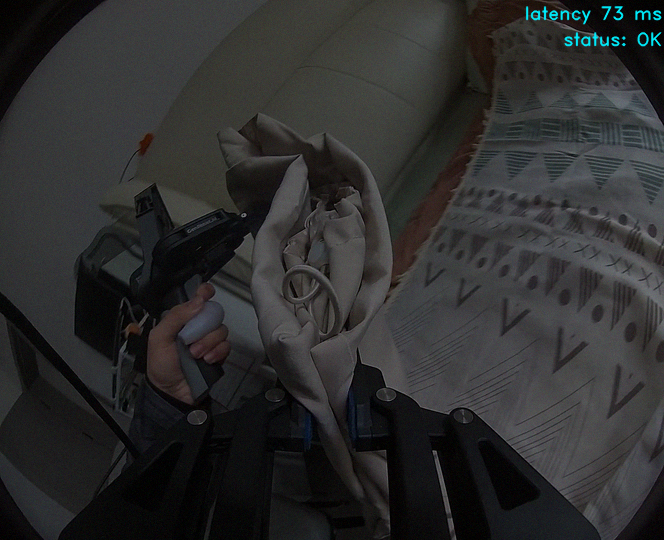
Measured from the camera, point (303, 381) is 8.0 cm away.
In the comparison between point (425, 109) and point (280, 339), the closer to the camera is point (280, 339).
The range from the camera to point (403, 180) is 46.5 cm.
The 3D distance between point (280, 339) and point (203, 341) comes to 14.1 cm.
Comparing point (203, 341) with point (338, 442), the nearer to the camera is point (338, 442).
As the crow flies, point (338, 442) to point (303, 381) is 3.0 cm.
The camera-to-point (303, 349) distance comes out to 8.0 cm.
